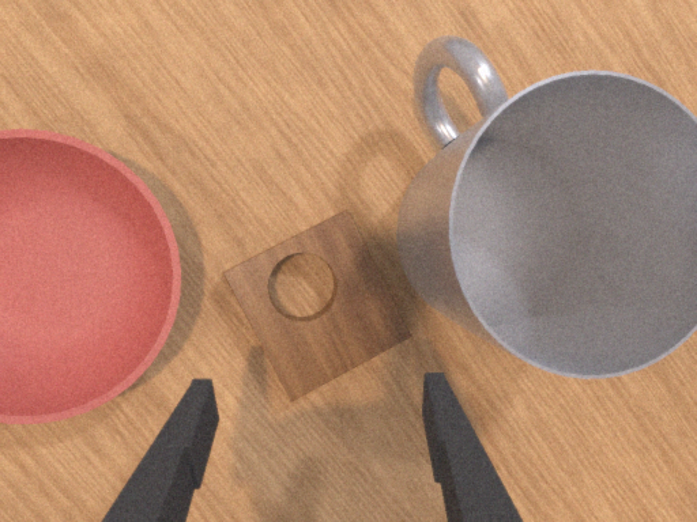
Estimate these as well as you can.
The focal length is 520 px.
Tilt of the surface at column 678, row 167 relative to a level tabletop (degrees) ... 89
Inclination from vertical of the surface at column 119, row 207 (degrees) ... 50
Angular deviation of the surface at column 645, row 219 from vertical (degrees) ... 2
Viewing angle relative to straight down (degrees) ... 8
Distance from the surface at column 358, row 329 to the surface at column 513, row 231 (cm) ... 8.3
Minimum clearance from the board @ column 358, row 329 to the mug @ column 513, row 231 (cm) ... 1.1
